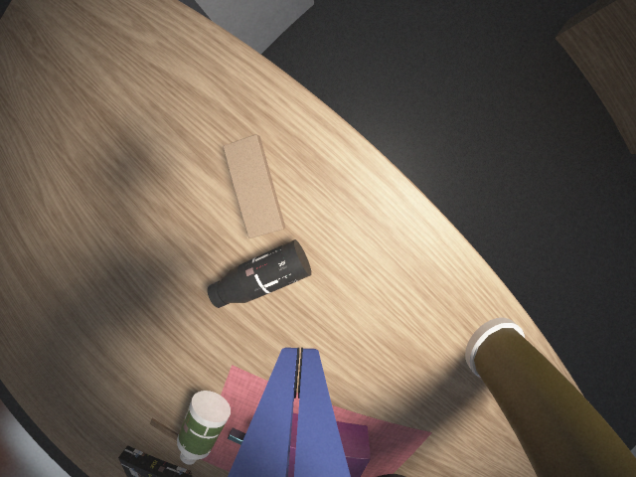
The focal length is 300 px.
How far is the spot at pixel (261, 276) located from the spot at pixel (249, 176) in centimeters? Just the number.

11

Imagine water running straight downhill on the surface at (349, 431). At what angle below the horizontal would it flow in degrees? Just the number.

90

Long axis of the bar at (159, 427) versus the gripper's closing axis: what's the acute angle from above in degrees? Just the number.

28

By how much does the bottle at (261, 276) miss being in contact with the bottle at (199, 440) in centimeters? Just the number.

16

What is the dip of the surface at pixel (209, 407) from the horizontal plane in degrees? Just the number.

90

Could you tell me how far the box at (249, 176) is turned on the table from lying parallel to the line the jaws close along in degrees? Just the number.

72

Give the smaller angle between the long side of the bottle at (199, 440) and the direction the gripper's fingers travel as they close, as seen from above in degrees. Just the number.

65

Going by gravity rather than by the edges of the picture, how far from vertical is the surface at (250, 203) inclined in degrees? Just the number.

90

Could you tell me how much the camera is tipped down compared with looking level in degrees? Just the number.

79

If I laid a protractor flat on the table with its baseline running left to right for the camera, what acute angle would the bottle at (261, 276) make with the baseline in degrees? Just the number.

25

